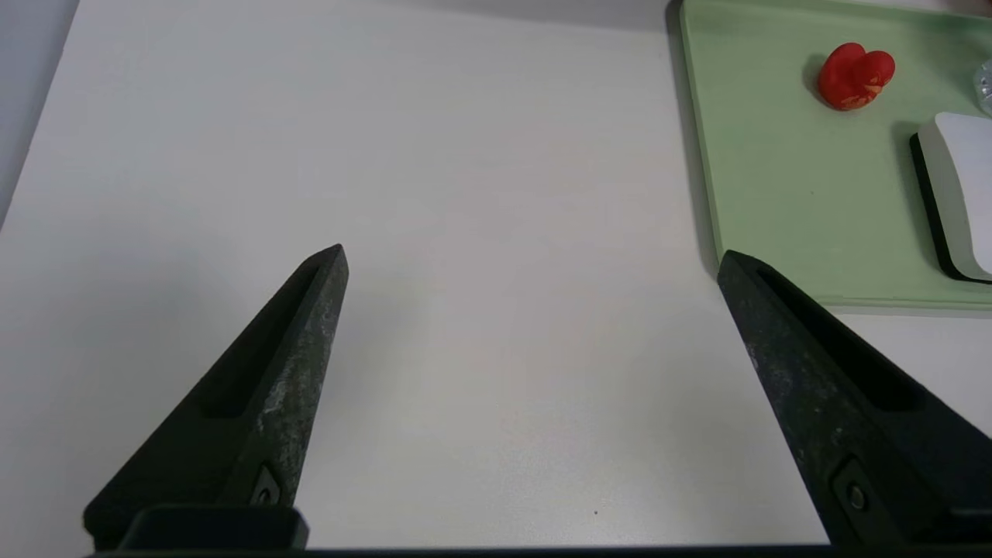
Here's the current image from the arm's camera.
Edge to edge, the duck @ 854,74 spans 4.7 cm.
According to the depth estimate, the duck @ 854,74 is 36.4 cm from the camera.
